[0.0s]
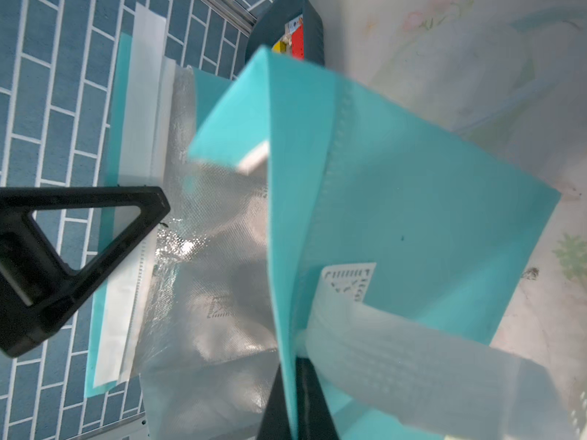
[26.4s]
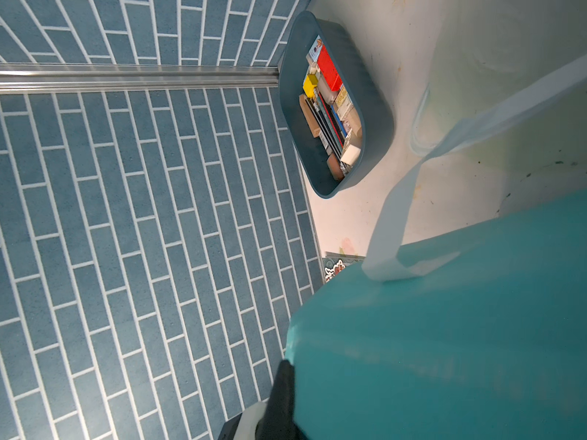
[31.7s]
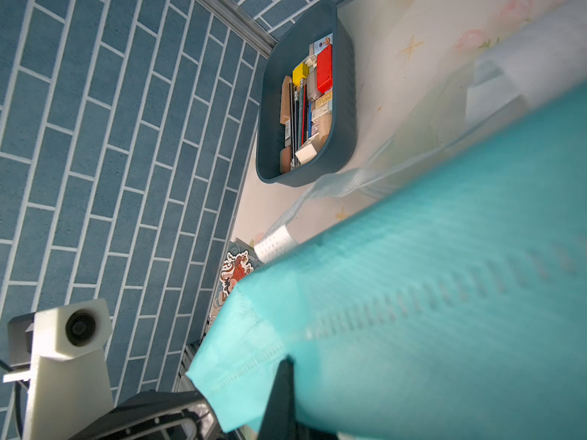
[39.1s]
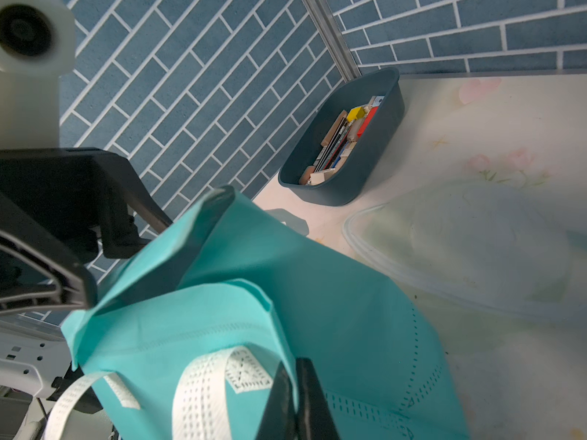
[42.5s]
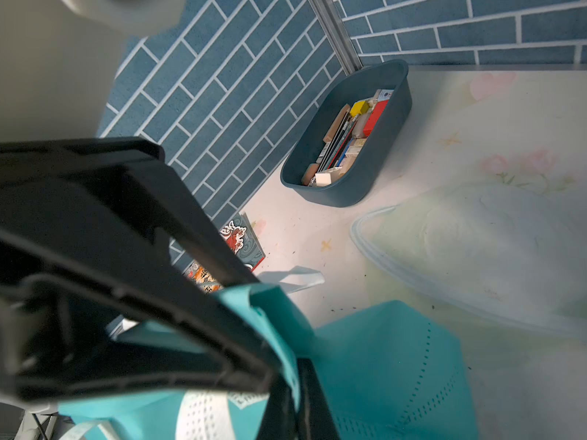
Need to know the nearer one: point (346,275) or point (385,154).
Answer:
Point (346,275)
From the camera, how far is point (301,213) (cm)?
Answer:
46.7cm
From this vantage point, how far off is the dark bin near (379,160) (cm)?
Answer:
39.0cm
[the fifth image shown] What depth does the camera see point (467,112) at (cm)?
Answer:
35.5cm
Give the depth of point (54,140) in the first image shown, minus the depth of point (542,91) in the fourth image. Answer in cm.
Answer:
13.8cm
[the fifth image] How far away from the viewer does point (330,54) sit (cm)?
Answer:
62.6cm
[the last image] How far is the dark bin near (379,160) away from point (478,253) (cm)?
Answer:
18.7cm
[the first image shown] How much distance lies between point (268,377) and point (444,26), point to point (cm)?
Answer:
43.4cm
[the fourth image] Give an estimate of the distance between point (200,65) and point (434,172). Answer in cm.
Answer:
51.8cm
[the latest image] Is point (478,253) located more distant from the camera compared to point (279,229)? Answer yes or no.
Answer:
No
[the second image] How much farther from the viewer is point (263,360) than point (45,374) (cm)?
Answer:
17.2cm
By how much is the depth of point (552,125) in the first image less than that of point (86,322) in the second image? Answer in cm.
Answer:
23.5cm
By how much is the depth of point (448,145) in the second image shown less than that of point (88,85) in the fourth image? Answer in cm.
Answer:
20.5cm
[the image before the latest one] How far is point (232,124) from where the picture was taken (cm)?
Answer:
62.3cm
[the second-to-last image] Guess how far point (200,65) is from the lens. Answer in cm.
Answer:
55.1cm
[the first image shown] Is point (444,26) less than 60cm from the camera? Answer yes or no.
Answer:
Yes
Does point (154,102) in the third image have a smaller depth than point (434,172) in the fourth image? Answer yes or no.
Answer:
No
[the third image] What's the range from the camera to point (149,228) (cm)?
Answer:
52.0cm
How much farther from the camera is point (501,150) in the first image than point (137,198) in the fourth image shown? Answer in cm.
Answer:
11.8cm
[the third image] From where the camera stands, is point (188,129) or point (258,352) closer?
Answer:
Point (258,352)
